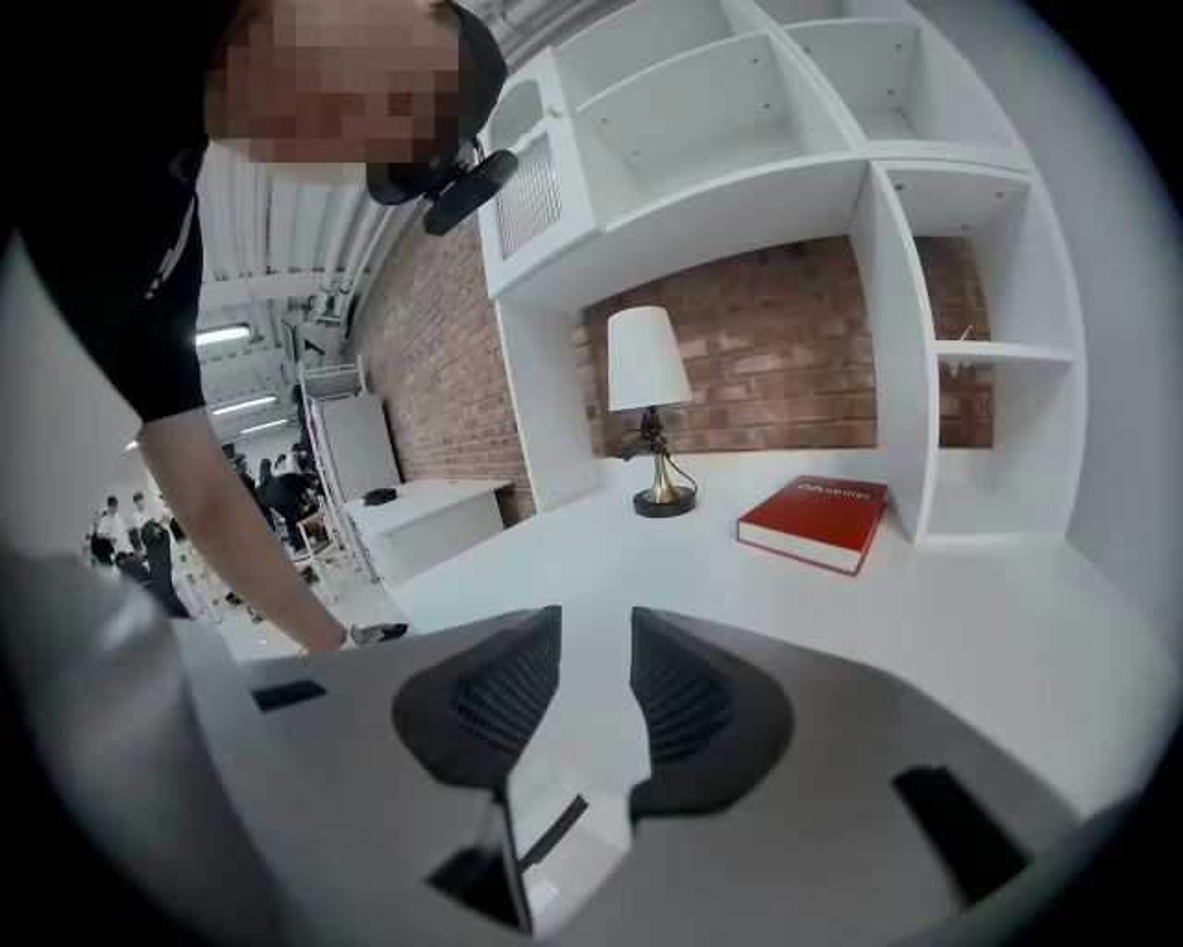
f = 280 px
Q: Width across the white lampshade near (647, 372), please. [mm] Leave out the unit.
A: 128
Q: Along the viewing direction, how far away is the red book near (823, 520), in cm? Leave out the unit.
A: 31.6
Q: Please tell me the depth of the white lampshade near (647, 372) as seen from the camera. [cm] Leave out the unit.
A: 44.9
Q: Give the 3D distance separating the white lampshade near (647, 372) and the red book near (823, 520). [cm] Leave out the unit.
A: 34.9
